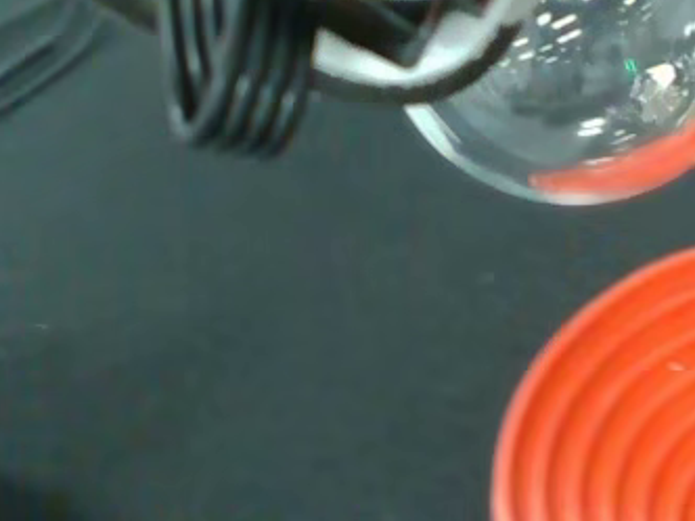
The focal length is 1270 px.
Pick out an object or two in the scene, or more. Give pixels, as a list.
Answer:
- flask (626, 55)

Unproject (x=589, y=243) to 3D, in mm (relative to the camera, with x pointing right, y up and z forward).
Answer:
(62, 4, 328)

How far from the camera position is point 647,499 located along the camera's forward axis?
0.229 metres

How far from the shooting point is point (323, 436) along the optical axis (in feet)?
1.053

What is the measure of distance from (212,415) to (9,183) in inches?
6.18

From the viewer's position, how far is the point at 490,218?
0.348 metres

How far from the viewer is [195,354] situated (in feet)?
1.185

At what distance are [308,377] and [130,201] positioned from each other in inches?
4.55

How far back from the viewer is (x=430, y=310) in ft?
1.098

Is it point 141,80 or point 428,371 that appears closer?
point 428,371

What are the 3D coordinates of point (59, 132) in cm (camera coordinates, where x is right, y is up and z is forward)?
(-10.2, 4.5, 46.7)

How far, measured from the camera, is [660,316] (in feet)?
0.775

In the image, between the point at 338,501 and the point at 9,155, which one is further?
the point at 9,155

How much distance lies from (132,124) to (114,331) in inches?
3.83

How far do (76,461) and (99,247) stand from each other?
0.279ft

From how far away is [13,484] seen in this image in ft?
1.167

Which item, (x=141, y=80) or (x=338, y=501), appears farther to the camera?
(x=141, y=80)

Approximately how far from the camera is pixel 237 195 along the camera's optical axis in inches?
15.83
